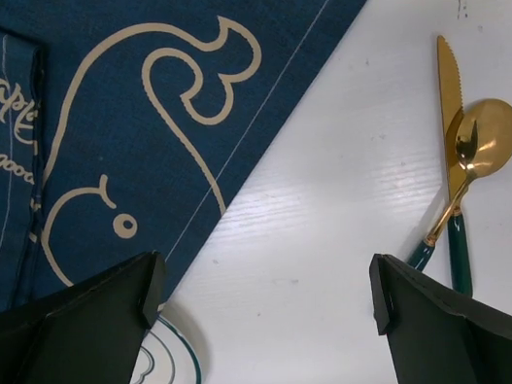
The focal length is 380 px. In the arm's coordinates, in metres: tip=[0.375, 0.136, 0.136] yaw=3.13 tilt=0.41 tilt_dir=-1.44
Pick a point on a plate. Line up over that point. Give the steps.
Plate: pixel (165, 383)
Where the gripper would land: (284, 161)
Offset right in the image ≈ -0.113 m
Offset up in the image ≈ -0.224 m
Image right, in the arm's axes = (cos(yaw), sin(yaw)) = (cos(3.13), sin(3.13)) = (-1.000, 0.012)
Image up, in the arm's axes = (-sin(yaw), cos(yaw)) = (-0.012, -1.000)
Move = offset right · image right + offset up · image up = -0.113 · (-1.000, 0.012) + (-0.224) · (-0.012, -1.000) = (0.116, 0.223) m
Goal = tip + move = (0.375, 0.136) + (0.116, 0.223) = (0.491, 0.359) m
Distance to move = √(0.116² + 0.223²) = 0.251 m
Already lined up (within 0.02 m)? 0.251 ≥ 0.02, so no
